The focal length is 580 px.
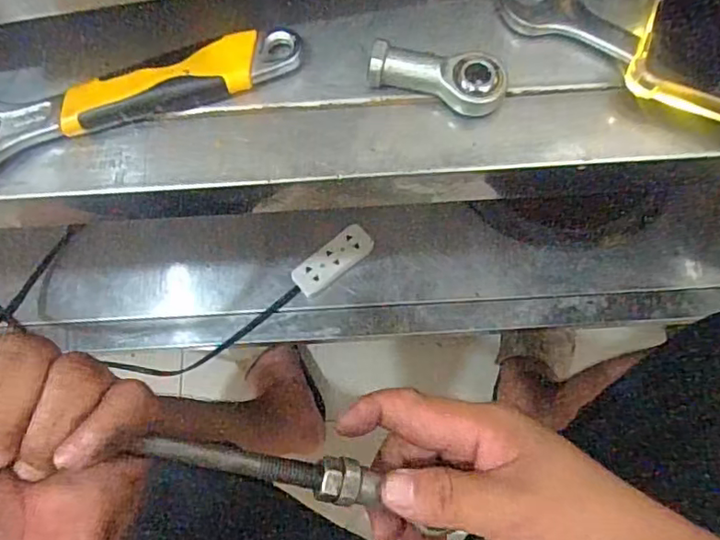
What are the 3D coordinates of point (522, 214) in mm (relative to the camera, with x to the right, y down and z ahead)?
(219, -75, 798)

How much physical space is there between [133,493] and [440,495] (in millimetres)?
138

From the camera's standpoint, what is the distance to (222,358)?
100.7 centimetres

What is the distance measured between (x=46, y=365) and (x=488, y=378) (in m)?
0.88

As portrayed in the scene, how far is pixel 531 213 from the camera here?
0.80 m

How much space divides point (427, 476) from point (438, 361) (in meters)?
0.75

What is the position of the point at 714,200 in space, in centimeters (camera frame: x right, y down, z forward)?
(45.7, -9.1, 77.3)

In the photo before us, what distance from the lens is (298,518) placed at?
45.3 cm

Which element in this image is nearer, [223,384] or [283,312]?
[283,312]

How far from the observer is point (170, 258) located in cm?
76.4

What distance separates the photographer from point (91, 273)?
2.507ft

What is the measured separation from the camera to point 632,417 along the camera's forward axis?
0.58 meters

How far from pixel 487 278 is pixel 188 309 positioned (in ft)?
1.31

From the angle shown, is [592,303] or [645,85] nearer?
[645,85]

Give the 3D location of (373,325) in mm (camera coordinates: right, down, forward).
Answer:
(17, 71, 761)

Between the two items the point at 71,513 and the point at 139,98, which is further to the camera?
the point at 139,98

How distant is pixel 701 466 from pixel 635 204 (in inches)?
14.63

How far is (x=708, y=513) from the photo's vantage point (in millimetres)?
517

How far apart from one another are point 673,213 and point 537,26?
1.953 feet

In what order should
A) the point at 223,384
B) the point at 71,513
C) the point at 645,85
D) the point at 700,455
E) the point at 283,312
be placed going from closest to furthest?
1. the point at 71,513
2. the point at 645,85
3. the point at 700,455
4. the point at 283,312
5. the point at 223,384

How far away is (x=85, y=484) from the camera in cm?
24.3

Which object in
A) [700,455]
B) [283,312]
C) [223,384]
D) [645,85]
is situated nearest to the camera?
[645,85]

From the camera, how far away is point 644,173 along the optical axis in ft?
2.55
